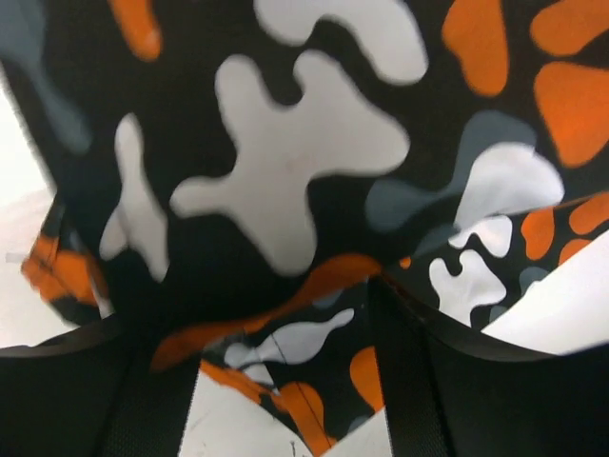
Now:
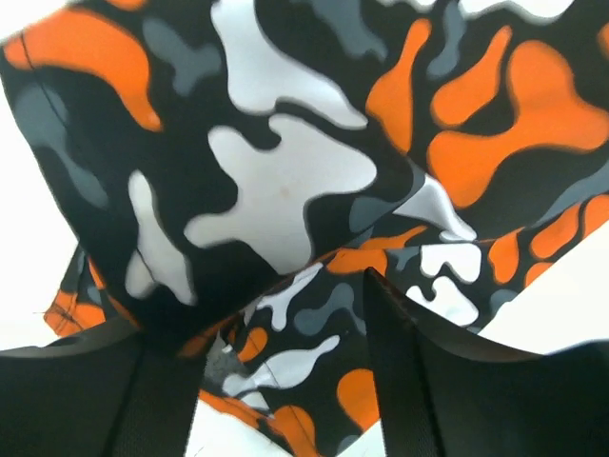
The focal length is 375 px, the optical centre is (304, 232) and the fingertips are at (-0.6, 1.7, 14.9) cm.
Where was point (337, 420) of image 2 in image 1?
[348, 400]
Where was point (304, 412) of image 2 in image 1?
[313, 391]
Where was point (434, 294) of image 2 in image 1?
[460, 269]
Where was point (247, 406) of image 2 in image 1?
[250, 379]
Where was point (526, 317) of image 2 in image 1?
[557, 297]
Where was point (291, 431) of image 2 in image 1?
[298, 410]
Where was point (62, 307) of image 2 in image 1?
[42, 255]
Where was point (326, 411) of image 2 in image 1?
[337, 391]
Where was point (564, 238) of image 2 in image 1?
[605, 214]
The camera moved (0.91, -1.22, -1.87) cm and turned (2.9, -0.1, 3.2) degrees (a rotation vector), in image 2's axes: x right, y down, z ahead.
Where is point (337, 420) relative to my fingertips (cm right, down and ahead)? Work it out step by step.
In image 1: (348, 400)
Lens distortion: small
Corrected for the turn = (348, 400) rotated by (-2.9, 0.1, -3.2) degrees = (360, 421)
Parallax in x = 360 − 337 = 23 px
Pixels from centre = 360 − 304 = 56 px
Depth = (focal length × move right − pixels from centre × move ahead) / parallax = (375 × 0.91 − 56 × (-1.87)) / 23 = (341.25 − (-104.72)) / 23 = 445.97 / 23 = 19.4 cm
Right of the camera = (x − centre x) × depth / focal length = (337 − 304) × 19.4 / 375 = 1.7 cm
Down from the camera = (y − centre y) × depth / focal length = (420 − 232) × 19.4 / 375 = 9.7 cm
Offset = (right, down, depth) − fingertips = (1.7, 9.7, 19.4) − (-0.6, 1.7, 14.9) = (2.3, 8.0, 4.5) cm
If I closed now, would that point be between the fingertips? no
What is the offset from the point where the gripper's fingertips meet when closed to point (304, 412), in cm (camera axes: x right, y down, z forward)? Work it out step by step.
In image 1: (313, 391)
Lens distortion: small
Corrected for the turn = (313, 391) rotated by (-2.9, 0.1, -3.2) degrees = (323, 413)
Parallax in x = 323 − 304 = 19 px
Pixels from centre = 323 − 304 = 19 px
Depth = (focal length × move right − pixels from centre × move ahead) / parallax = (375 × 0.91 − 19 × (-1.87)) / 19 = (341.25 − (-35.53)) / 19 = 376.78 / 19 = 19.8 cm
Right of the camera = (x − centre x) × depth / focal length = (304 − 304) × 19.8 / 375 = 0.0 cm
Down from the camera = (y − centre y) × depth / focal length = (412 − 232) × 19.8 / 375 = 9.5 cm
Offset = (right, down, depth) − fingertips = (0.0, 9.5, 19.8) − (-0.6, 1.7, 14.9) = (0.6, 7.8, 4.9) cm
If I closed now, would that point be between the fingertips? no
